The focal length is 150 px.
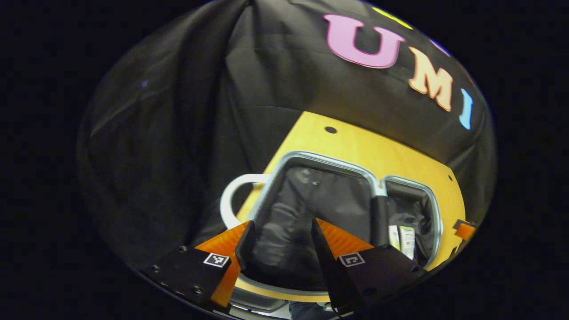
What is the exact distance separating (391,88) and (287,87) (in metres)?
0.47

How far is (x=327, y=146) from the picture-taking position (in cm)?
47.0

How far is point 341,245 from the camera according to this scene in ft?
0.28

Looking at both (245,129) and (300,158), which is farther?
(245,129)

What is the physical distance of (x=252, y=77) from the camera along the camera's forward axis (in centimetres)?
53.5

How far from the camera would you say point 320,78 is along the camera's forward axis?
0.48 metres

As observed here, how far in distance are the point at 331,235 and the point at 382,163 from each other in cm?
47.0

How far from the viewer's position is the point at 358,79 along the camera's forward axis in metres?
0.43

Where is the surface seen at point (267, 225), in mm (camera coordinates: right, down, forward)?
(-29, 126, 228)

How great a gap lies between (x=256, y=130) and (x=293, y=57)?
1.571ft

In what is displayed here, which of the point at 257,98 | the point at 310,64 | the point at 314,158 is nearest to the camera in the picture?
the point at 314,158

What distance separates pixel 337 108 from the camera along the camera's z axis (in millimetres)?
571

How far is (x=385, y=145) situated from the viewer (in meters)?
0.54

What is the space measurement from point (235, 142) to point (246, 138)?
74 millimetres

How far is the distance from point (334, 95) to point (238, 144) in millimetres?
612

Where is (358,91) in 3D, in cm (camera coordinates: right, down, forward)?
(31.2, -33.7, 46.8)

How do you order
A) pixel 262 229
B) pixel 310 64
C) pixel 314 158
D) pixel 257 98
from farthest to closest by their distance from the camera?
pixel 257 98 → pixel 310 64 → pixel 314 158 → pixel 262 229

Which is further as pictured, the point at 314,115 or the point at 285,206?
the point at 314,115

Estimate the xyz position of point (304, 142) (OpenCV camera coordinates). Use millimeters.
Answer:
(71, -76, 474)

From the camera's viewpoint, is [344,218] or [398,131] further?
[398,131]

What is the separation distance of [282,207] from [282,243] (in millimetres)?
79

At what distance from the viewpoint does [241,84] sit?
1.849ft

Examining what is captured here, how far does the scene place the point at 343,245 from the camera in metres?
0.08
